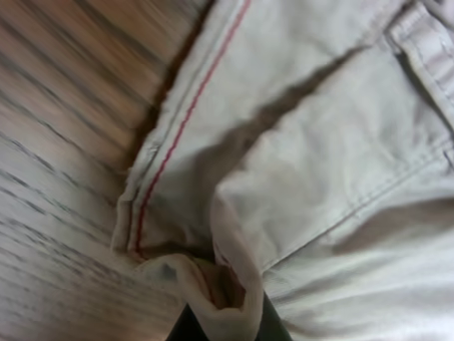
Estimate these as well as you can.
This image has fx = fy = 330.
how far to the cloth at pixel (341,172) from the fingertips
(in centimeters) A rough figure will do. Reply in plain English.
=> The gap between the jaw tips and the cloth at pixel (341,172) is about 5 centimetres.
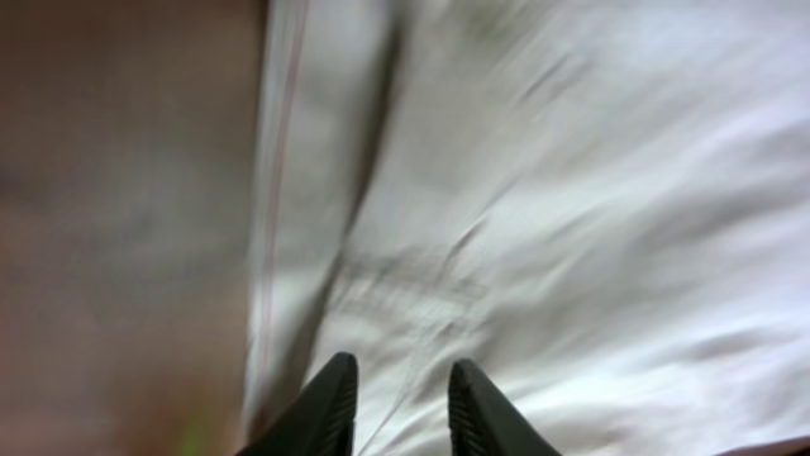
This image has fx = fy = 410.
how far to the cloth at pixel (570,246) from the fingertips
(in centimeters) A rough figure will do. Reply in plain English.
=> The gap between the jaw tips and the cloth at pixel (570,246) is about 13 centimetres.
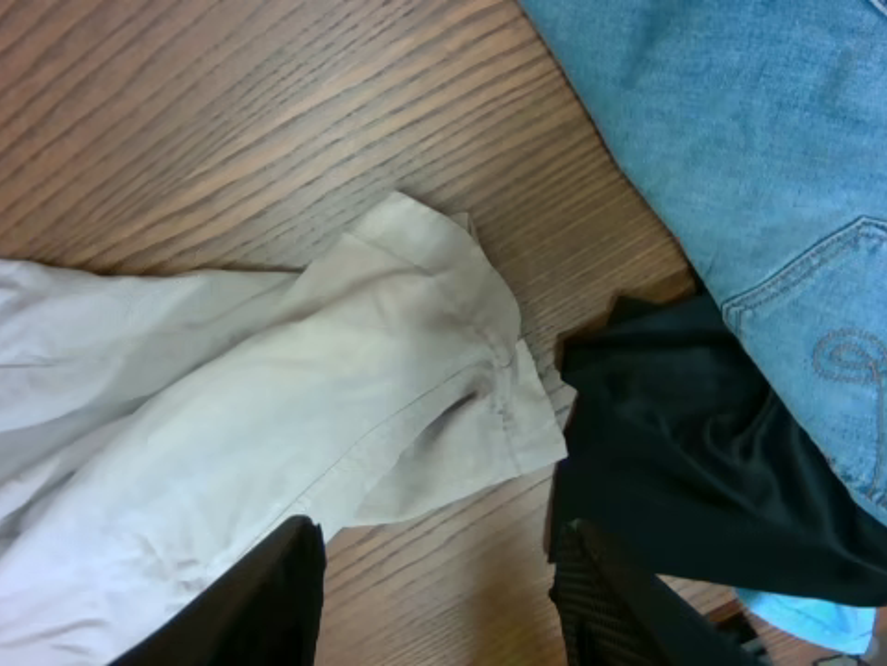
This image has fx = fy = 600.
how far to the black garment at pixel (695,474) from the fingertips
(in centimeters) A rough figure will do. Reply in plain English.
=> The gap between the jaw tips and the black garment at pixel (695,474) is about 26 centimetres.
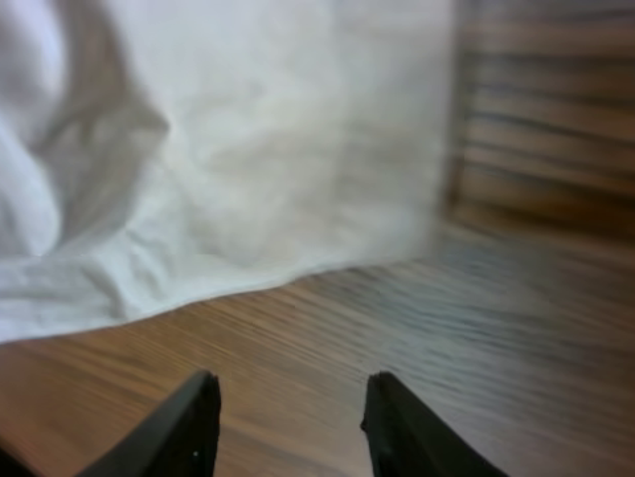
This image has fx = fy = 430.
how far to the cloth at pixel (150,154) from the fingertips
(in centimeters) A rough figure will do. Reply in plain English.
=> The gap between the jaw tips and the cloth is about 10 centimetres.
